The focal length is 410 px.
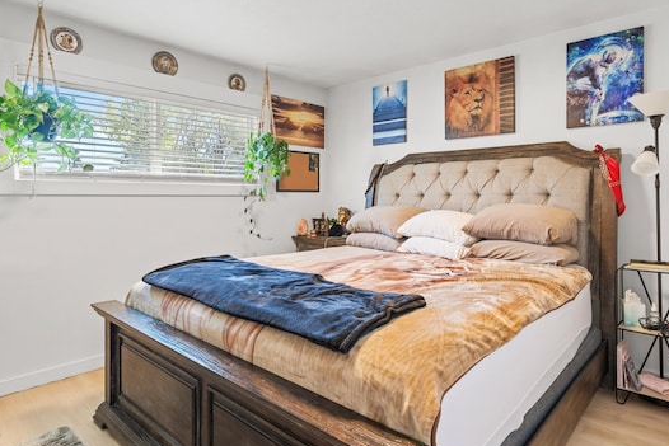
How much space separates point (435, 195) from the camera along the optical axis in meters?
3.31

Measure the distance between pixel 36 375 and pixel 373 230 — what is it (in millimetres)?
2381

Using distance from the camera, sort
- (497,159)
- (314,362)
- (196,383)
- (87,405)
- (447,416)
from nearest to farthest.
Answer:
(447,416) → (314,362) → (196,383) → (87,405) → (497,159)

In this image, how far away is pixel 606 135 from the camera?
2.59m

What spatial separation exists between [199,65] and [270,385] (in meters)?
2.97

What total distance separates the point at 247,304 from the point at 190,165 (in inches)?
90.4

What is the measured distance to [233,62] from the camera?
11.9ft

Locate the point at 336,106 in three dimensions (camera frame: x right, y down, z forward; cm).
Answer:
(3, -125, 433)

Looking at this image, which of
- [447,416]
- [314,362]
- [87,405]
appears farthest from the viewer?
[87,405]

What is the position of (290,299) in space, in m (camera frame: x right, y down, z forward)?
(-0.15, 0.27, 1.50)

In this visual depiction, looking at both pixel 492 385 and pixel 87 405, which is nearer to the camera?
pixel 492 385

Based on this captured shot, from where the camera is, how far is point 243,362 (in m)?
1.45

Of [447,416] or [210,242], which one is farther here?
[210,242]

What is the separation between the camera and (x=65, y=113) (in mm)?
2582

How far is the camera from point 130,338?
1.98m

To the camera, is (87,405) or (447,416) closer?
(447,416)

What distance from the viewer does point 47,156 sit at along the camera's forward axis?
277cm

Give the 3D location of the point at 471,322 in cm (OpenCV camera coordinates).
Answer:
(44, 32, 130)

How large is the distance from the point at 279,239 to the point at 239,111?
1.26 m

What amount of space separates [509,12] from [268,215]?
2.61 meters

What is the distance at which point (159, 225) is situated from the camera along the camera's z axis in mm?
3260

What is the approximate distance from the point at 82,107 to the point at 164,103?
57cm

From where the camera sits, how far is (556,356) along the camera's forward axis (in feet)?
5.82
